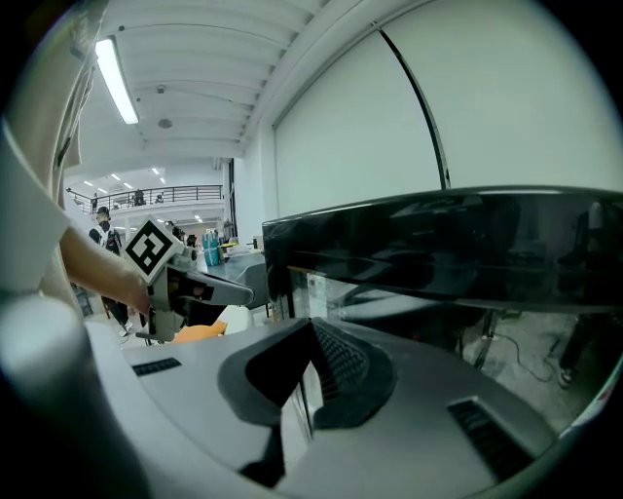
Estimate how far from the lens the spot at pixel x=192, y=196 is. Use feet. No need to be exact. 17
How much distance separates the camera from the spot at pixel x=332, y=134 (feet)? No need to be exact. 3
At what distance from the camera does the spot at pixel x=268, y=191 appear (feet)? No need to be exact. 6
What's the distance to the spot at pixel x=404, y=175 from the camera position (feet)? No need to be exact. 2
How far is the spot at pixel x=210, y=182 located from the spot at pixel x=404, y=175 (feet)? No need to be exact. 25
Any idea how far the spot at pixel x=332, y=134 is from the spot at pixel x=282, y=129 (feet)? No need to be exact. 3
